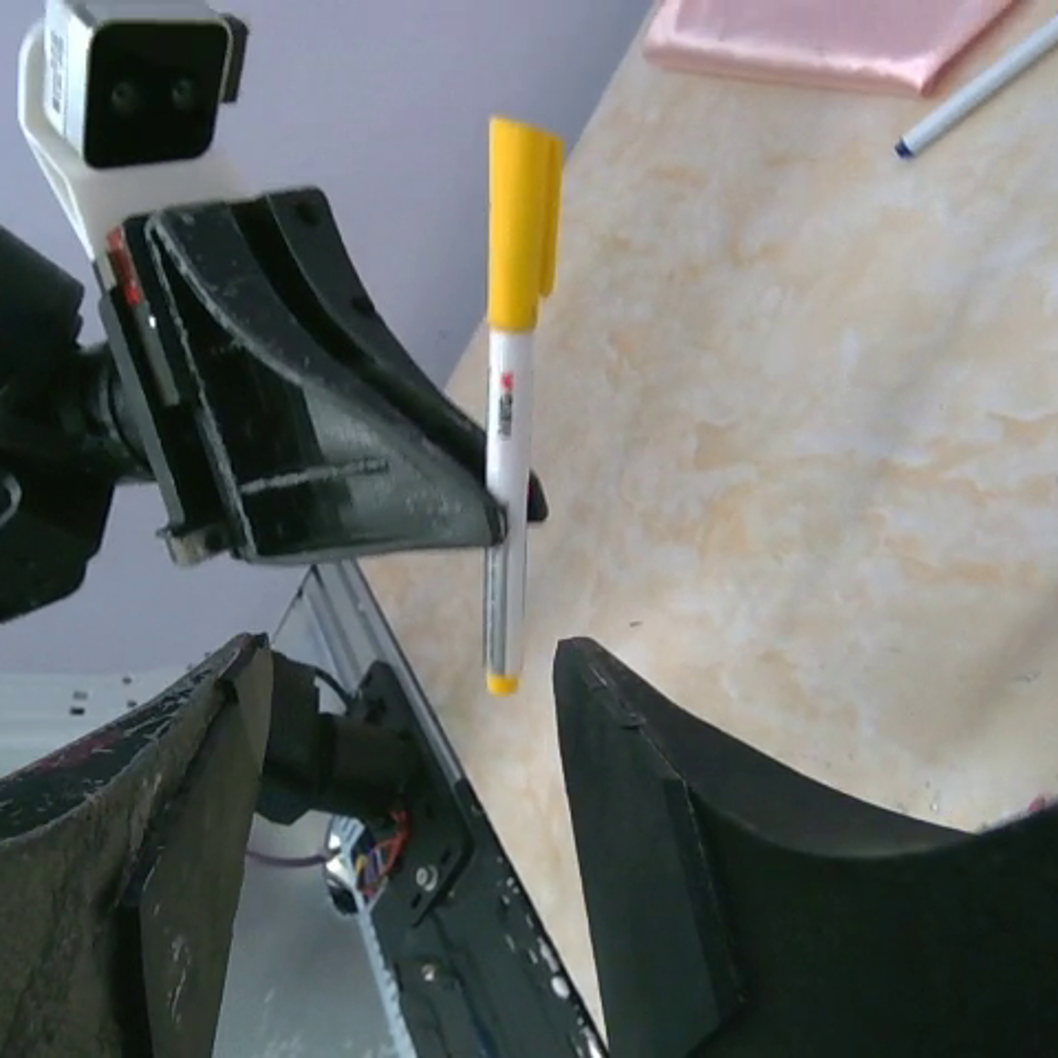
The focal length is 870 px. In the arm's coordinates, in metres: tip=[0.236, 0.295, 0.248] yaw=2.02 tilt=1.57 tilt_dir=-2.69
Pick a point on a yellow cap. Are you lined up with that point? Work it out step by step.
Yellow cap: pixel (523, 166)
Spot straight below the gripper: (1056, 894)
Offset right in the picture: about 0.048 m (measured parallel to the ground, though from here the point appears left of the landing spot)
Offset up in the picture: about 0.082 m
Picture right, in the arm's axes = (cos(yaw), sin(yaw)) = (cos(2.02), sin(2.02)) = (-0.434, 0.901)
Picture up, in the arm's axes = (-sin(yaw), cos(yaw)) = (-0.901, -0.434)
Move = offset right * picture right + offset up * picture up = 0.048 * (-0.434, 0.901) + 0.082 * (-0.901, -0.434) = (-0.095, 0.008) m
Target = tip + move = (0.236, 0.295) + (-0.095, 0.008) = (0.141, 0.303) m
Distance to move = sqrt((-0.095)^2 + 0.008^2) = 0.095 m
Lined up (within 0.02 m)? 0.095 >= 0.02, so no
